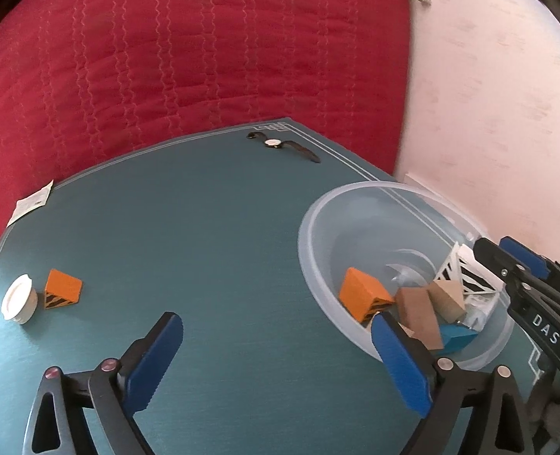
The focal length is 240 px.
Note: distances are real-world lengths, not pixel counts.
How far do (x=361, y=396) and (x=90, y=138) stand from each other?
65.2 cm

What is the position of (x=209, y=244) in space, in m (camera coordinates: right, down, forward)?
(-0.072, 0.017, 0.235)

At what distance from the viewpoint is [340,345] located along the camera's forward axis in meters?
0.155

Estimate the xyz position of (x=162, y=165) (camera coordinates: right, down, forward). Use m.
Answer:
(-0.212, -0.115, 0.387)

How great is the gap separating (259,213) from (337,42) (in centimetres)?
58.7

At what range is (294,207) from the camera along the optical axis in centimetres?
28.4

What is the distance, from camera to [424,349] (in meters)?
0.069

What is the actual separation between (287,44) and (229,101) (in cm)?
21.5

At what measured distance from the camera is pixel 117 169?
1.291ft

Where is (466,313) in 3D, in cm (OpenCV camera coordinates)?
(14.7, 6.4, 13.6)

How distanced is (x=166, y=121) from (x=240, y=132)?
0.595 feet

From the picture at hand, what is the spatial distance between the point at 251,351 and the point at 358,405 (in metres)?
0.085

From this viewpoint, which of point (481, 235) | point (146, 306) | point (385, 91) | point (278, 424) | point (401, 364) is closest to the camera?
point (401, 364)

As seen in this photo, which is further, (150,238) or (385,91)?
(385,91)

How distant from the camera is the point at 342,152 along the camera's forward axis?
0.421m

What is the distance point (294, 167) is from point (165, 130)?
0.341 m

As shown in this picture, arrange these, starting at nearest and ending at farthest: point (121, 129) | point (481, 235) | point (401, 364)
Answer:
point (401, 364), point (481, 235), point (121, 129)

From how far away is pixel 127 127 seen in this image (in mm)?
433

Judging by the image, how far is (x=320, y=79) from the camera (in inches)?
22.12

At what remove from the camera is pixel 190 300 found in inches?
7.23

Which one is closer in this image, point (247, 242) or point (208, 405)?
point (208, 405)

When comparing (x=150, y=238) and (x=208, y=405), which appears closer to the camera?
(x=208, y=405)

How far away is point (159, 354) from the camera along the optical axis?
0.075m
